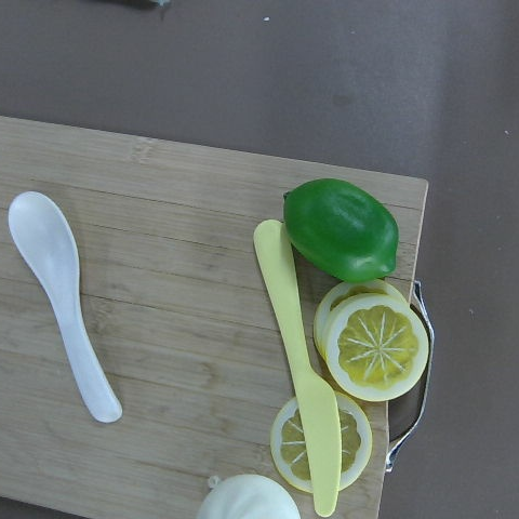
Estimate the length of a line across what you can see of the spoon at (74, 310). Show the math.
True size ≈ 14.9 cm
Edges: (23, 192), (120, 415)
Apparent size = √((120 - 23)² + (415 - 192)²) = 243 px
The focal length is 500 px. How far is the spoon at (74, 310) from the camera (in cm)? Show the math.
Depth = focal length · true size / apparent size = 500 · 14.9 / 243 = 30.7 cm
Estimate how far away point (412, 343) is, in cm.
28.1
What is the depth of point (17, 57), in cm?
36.3
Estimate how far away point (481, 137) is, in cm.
32.8
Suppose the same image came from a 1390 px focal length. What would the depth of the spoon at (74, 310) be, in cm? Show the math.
Depth = focal length · true size / apparent size = 1390 · 14.9 / 243 = 85.2 cm
